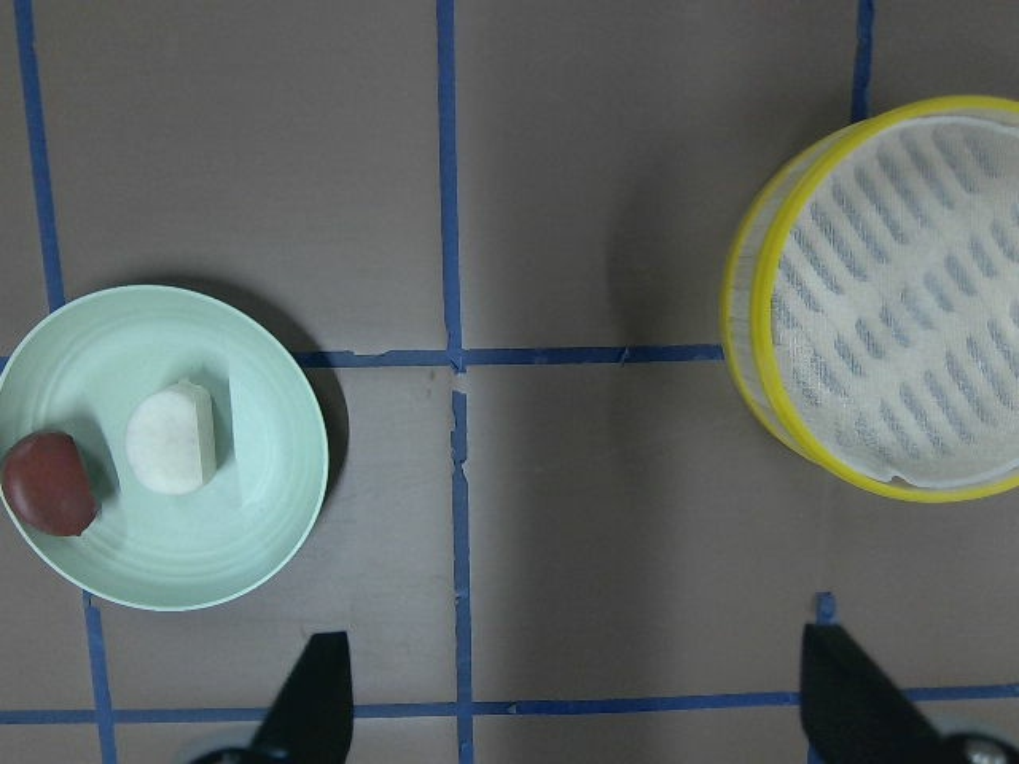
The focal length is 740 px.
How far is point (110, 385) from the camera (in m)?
0.455
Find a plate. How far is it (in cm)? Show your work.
Position in the image: (196, 549)
Endpoints: (163, 287), (163, 610)
Apparent size = 610 − 287 = 323 px
Real size ≈ 19.9 cm
Depth = focal length × real size ÷ apparent size = 740 × 19.9 ÷ 323 = 45.6 cm
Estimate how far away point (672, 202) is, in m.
0.448
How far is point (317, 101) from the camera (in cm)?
43.4
